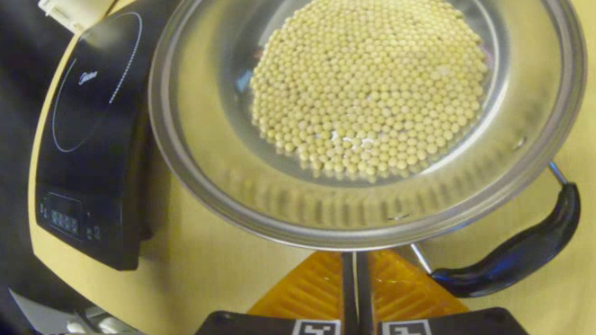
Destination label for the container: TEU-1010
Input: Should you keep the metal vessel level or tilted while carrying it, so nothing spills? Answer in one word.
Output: Level
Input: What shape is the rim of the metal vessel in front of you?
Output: The rim is round.
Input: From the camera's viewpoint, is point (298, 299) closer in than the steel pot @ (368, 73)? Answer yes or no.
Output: yes
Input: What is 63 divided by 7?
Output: It is 9
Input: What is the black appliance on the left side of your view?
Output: It is a portable electric cooktop.
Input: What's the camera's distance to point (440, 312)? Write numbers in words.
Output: eight centimetres
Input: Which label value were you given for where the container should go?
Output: TEU-1010
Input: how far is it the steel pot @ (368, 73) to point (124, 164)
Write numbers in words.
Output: twenty-one centimetres
